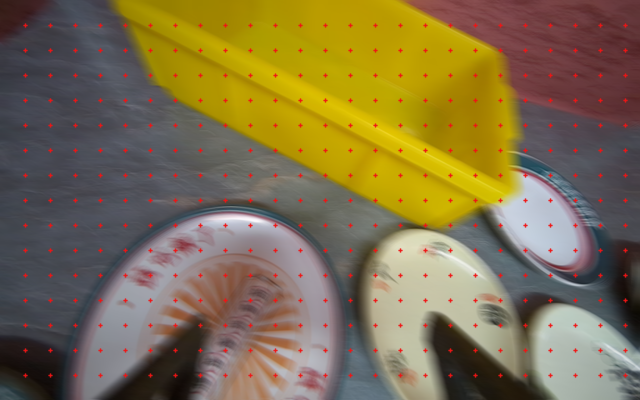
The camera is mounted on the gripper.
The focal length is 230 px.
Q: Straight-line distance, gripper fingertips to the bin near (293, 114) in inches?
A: 6.4 in
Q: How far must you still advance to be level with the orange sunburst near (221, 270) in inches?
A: 3.3 in
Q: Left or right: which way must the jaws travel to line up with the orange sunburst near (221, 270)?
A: Left
